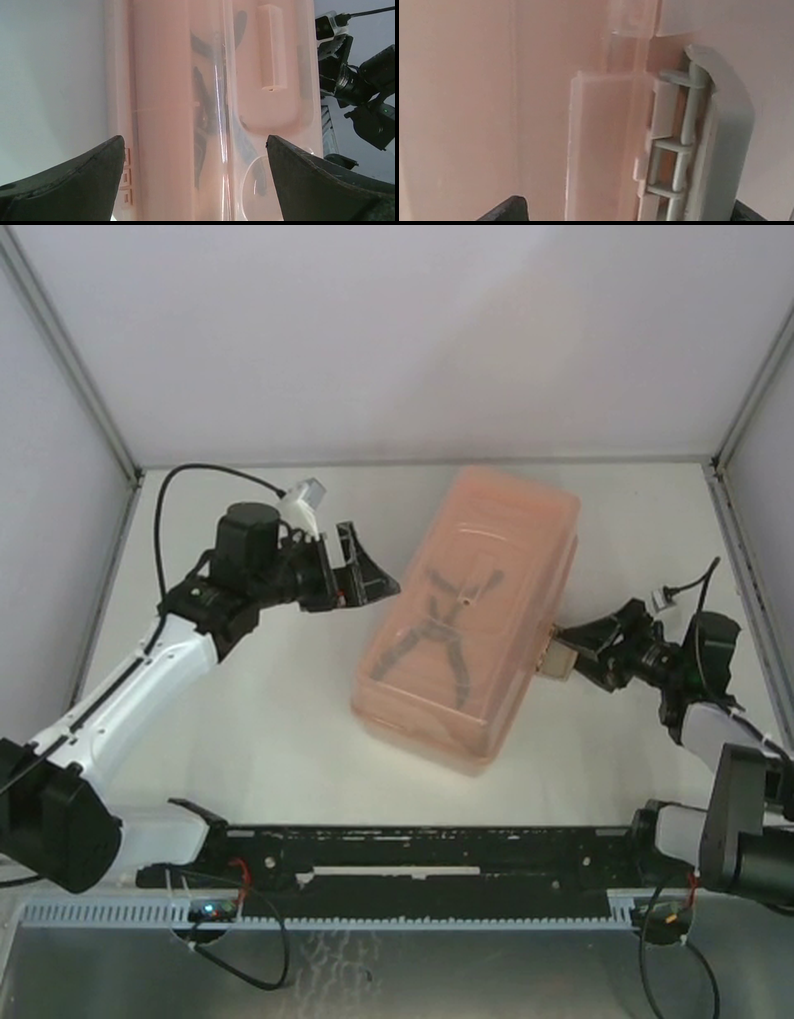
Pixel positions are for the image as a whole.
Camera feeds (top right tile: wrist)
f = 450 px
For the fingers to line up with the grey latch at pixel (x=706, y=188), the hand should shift 2.4 cm to the right.
